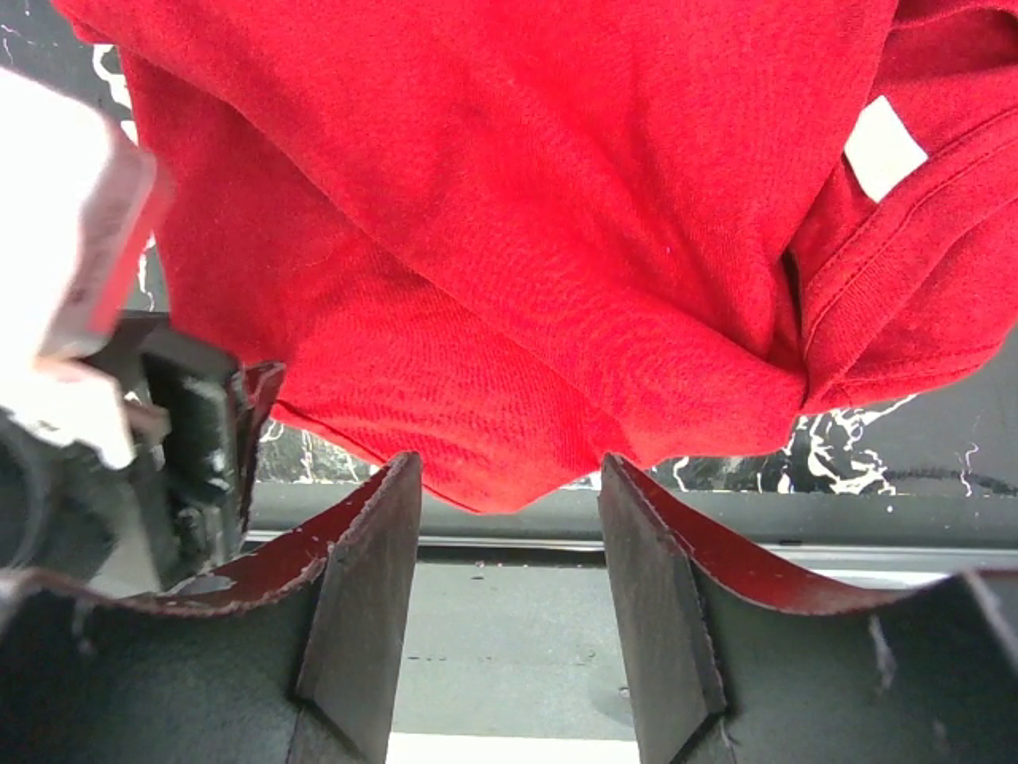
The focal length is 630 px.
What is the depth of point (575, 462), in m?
0.271
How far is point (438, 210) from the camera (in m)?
0.219
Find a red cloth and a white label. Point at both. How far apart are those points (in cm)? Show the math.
Red cloth: pixel (525, 207), depth ≈ 21.1 cm
White label: pixel (883, 147), depth ≈ 19.4 cm
Offset in the image plane ≈ 11.3 cm
Depth offset = 21.1 − 19.4 = 1.7 cm
Straight-line distance = √(offset in the image plane² + depth offset²) = √(11.3² + 1.7²) = 11.4 cm
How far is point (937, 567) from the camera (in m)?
0.304
